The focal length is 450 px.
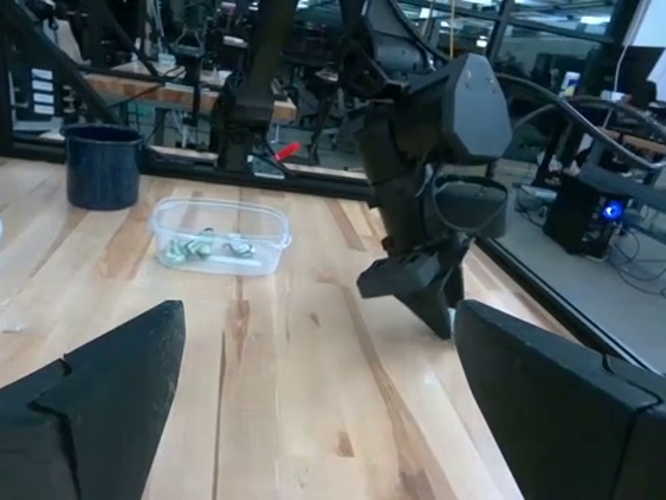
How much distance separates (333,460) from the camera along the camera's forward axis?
283mm

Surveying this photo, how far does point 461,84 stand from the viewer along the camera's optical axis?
0.318 meters

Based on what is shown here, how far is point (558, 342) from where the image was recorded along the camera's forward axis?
8.6 centimetres

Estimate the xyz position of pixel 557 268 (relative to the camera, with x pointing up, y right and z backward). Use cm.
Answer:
(-11.8, 139.5, -299.7)

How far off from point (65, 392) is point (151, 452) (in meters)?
0.030

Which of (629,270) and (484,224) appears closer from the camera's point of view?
(484,224)

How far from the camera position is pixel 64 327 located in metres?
0.334

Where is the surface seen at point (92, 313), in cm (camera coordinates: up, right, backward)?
(-5.2, -20.0, -35.7)

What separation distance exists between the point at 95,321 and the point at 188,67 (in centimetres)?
152.9

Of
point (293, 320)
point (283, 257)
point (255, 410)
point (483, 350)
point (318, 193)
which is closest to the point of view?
point (483, 350)

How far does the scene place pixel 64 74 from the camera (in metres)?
0.608

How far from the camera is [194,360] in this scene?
335mm

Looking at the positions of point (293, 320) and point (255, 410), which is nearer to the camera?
point (255, 410)

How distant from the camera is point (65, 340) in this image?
0.322 m

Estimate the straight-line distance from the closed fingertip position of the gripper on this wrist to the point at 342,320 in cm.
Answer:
32.3

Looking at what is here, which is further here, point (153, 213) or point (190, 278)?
point (153, 213)

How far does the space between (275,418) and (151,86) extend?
155.1 cm

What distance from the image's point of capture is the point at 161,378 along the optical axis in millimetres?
86

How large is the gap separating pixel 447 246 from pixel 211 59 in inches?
58.59

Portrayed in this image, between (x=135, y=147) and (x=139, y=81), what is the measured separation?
4.069 ft

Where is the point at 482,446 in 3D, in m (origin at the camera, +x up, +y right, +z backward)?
(-0.134, 0.101, -0.321)

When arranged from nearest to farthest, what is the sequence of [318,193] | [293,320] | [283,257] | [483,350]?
[483,350] < [293,320] < [283,257] < [318,193]

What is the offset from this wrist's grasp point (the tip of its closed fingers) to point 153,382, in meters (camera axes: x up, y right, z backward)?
(-0.007, -0.033, 0.027)

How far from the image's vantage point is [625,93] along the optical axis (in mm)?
3371

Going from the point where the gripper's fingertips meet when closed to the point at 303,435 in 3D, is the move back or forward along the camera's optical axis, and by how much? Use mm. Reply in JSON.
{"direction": "forward", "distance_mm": 185}

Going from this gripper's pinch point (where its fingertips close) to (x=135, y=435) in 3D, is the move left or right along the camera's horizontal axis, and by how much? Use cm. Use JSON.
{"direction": "left", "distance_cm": 3.4}

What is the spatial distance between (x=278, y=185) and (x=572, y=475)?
69.0cm
